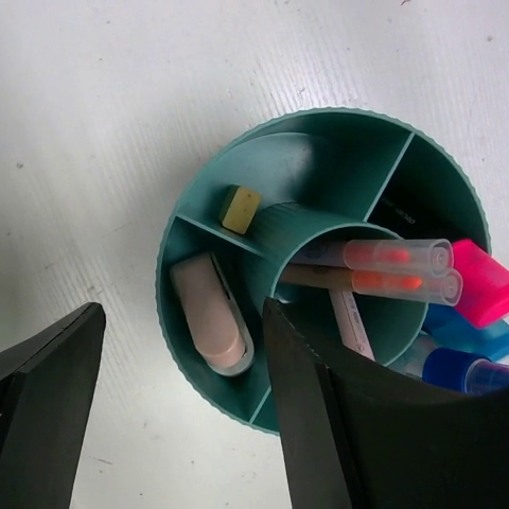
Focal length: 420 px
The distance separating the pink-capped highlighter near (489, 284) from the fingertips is 12.3 cm.
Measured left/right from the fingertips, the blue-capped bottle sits 10.6 cm right.
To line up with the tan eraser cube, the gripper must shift right.
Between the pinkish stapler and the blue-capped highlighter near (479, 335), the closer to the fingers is the pinkish stapler.
